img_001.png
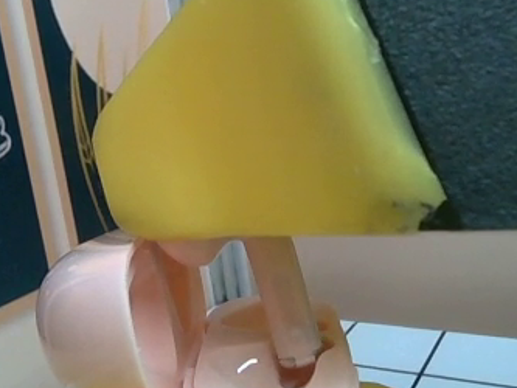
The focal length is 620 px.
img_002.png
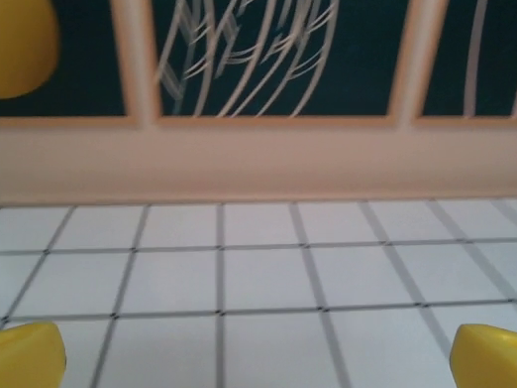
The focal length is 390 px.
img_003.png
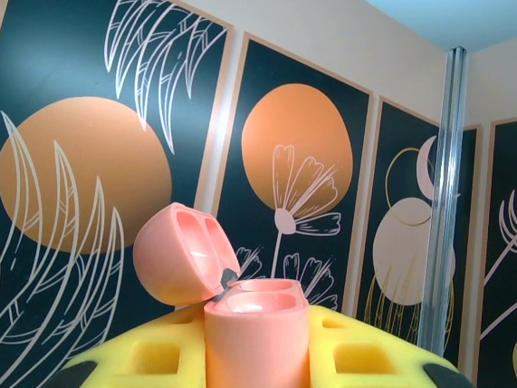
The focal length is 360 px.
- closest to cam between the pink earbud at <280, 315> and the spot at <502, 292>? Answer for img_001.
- the pink earbud at <280, 315>
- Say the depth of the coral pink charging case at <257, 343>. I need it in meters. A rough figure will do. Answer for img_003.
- 0.06 meters
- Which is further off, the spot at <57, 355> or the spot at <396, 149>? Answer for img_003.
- the spot at <396, 149>
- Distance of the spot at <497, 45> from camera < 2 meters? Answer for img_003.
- yes
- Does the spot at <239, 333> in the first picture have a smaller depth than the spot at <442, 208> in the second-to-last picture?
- yes
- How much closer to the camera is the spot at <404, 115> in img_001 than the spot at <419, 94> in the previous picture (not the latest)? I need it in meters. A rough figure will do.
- 0.47 meters
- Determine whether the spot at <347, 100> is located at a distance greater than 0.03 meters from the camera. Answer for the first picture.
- yes
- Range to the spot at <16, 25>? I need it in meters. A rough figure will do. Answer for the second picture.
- 0.45 meters
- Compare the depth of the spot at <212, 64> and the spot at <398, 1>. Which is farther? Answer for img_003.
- the spot at <398, 1>
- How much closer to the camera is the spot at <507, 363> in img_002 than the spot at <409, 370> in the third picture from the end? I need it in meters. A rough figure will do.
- 0.51 meters
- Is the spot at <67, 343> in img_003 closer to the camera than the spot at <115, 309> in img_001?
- no
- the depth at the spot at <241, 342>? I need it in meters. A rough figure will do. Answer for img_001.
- 0.08 meters
